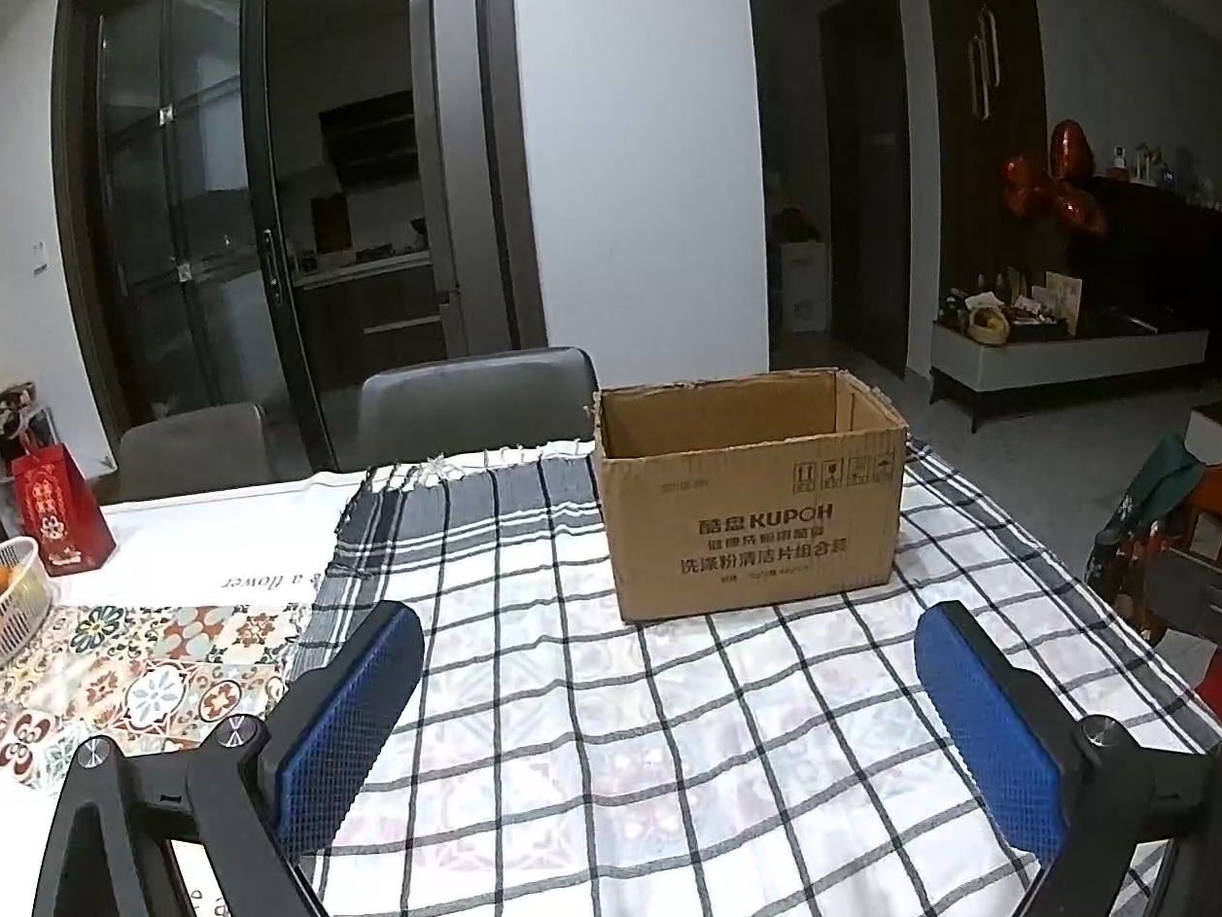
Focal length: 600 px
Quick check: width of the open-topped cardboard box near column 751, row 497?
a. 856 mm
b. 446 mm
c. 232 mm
c
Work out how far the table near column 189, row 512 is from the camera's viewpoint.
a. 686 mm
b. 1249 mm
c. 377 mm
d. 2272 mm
a
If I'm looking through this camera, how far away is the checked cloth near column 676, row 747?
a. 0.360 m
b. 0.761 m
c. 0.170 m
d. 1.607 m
a
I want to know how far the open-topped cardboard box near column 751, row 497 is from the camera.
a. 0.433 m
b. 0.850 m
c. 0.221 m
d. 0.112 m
a
